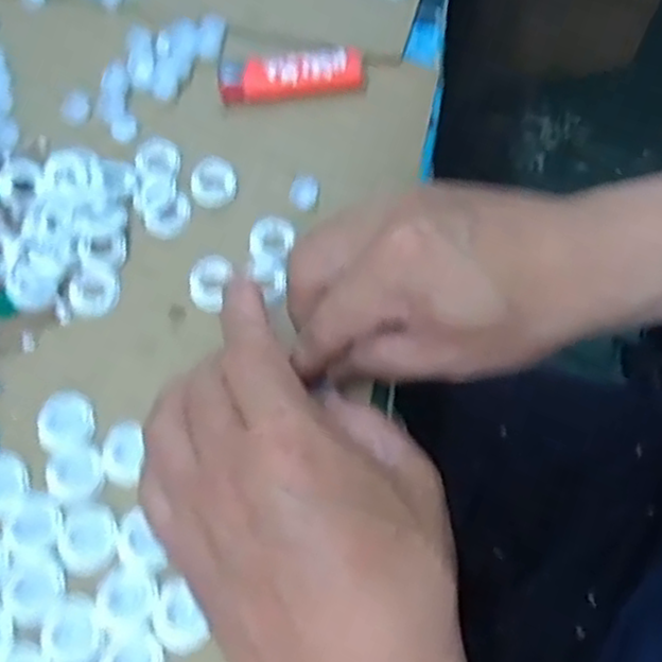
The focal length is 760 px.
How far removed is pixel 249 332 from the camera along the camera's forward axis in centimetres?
30.4

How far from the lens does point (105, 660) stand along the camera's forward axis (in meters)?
0.306

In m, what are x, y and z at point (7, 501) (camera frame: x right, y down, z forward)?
(-0.133, 0.069, 0.331)

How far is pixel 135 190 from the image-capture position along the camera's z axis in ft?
1.284

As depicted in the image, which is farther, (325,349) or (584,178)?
(584,178)

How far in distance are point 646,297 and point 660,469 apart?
0.197m

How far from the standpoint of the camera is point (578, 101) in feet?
4.310

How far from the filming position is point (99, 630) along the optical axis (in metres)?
0.312

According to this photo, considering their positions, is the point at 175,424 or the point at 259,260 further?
the point at 259,260

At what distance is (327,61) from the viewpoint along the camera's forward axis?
0.418 m

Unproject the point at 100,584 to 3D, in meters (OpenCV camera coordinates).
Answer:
(-0.090, 0.099, 0.319)

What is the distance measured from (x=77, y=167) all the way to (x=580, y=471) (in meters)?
0.343

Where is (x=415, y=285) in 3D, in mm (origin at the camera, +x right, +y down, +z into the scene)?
(32, -18, 289)

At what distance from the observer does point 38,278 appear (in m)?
0.363

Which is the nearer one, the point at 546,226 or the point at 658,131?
the point at 546,226

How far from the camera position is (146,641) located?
0.309 meters

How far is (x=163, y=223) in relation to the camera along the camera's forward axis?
388mm

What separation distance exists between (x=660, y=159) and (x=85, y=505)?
1292 millimetres

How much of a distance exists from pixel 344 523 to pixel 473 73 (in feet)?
3.974

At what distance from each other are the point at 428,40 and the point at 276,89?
10.4 centimetres

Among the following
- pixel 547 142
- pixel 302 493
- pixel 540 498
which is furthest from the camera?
pixel 547 142

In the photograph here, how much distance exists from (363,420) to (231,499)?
0.067 metres

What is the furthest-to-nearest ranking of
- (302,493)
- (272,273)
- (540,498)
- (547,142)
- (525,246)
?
1. (547,142)
2. (540,498)
3. (272,273)
4. (525,246)
5. (302,493)
